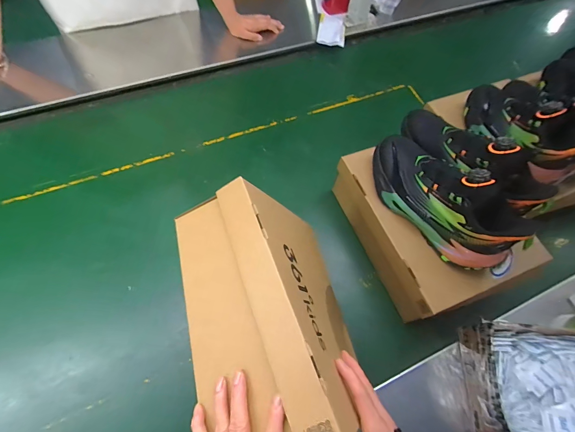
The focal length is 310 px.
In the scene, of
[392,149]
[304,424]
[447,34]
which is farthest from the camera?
[447,34]

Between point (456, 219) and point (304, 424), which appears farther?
point (456, 219)

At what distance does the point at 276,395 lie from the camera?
29.0 centimetres

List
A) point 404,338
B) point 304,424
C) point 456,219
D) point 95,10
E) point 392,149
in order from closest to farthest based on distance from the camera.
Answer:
point 304,424, point 456,219, point 392,149, point 404,338, point 95,10

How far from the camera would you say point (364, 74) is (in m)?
0.89

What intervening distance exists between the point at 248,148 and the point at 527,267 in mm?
594

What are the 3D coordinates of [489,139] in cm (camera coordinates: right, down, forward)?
(32.9, -12.5, 50.5)

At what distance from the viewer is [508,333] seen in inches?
19.04

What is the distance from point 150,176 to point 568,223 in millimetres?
962

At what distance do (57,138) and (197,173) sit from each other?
35.1 cm

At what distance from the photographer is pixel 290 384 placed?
0.29 meters

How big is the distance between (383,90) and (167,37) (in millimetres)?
607

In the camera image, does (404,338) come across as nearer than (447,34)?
Yes

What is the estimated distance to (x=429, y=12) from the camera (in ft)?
3.27

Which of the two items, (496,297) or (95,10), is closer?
(496,297)

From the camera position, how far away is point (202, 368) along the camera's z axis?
34.5 centimetres

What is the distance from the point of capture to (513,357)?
48.5 cm

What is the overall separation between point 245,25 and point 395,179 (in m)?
0.64

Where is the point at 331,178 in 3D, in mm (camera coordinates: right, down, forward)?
(99, -84, 693)

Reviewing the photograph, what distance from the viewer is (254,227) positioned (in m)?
0.36

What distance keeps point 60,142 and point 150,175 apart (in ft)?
0.84

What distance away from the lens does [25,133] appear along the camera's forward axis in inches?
28.25

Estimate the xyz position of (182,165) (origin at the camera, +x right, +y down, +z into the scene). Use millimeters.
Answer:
(-243, -117, 722)
